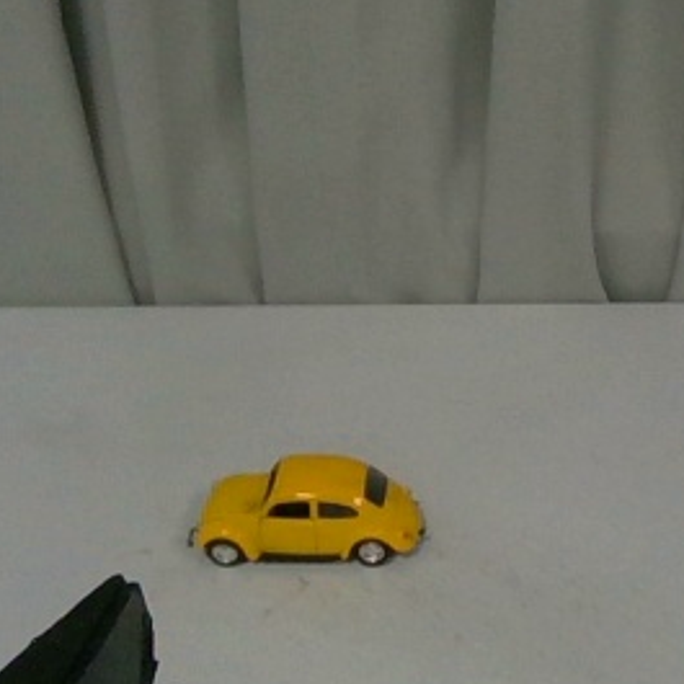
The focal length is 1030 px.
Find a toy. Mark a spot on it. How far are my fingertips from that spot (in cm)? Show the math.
Where the fingertips would meet: pixel (515, 584), depth ≈ 10.0 cm
Toy: pixel (316, 507), depth ≈ 45.6 cm
Forward = object depth − fingertip depth = 45.6 − 10.0 = 35.6 cm
Right of the fingertips ≈ -6.0 cm
Down from the fingertips ≈ 4.6 cm
Total distance = √(forward² + right² + down²) = √(35.6² + (-6.0)² + 4.6²) = 36.4 cm
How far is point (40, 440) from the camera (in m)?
0.574
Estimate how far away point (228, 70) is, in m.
0.591
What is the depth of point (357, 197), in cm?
62.0
